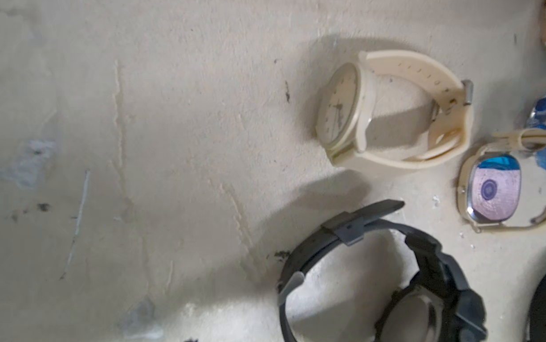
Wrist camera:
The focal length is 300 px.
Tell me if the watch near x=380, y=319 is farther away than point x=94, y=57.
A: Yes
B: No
A
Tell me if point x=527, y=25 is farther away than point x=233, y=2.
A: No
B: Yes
B
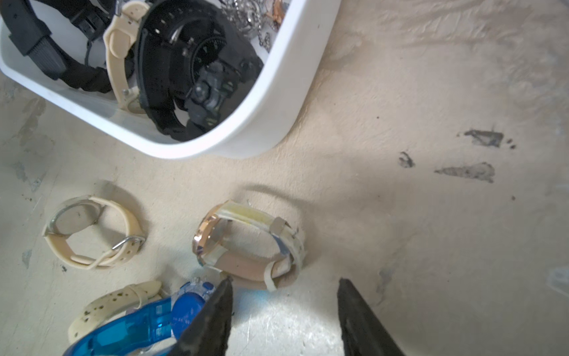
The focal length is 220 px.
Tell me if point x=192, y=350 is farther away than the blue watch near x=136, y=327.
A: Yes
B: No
B
